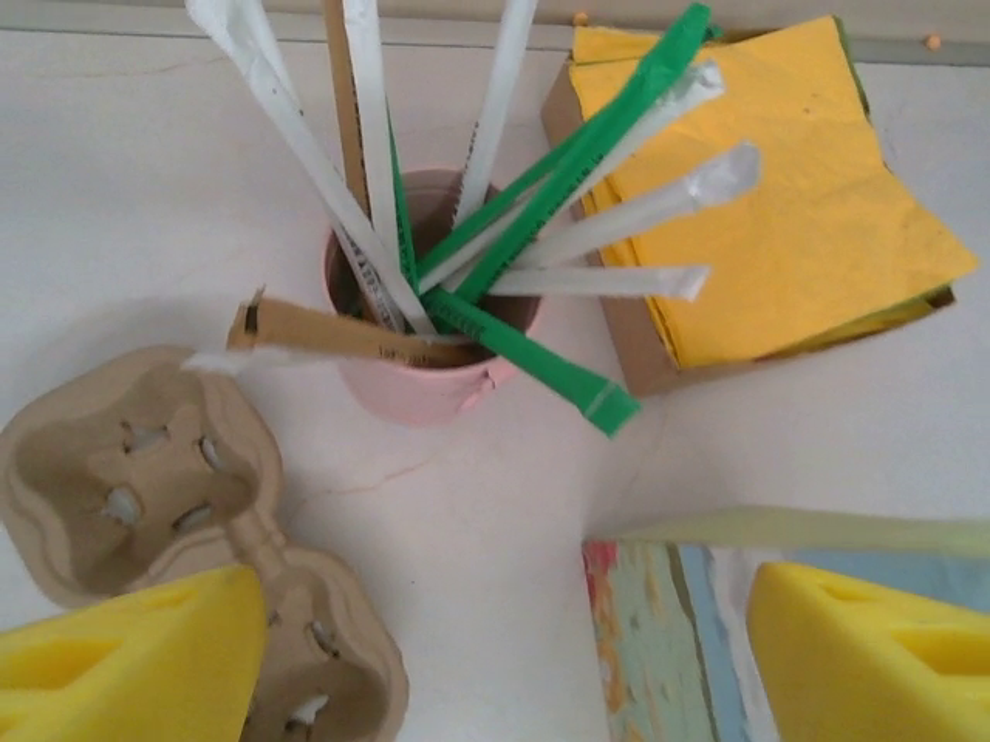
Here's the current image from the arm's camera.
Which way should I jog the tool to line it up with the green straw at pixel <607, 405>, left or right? The answer is right.
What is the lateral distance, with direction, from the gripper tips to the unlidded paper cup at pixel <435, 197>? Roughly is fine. Approximately 3 centimetres to the left.
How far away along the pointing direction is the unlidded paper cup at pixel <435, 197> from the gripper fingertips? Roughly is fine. The unlidded paper cup at pixel <435, 197> is 21 centimetres ahead.
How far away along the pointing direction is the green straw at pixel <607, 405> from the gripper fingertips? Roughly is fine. Close to 9 centimetres.
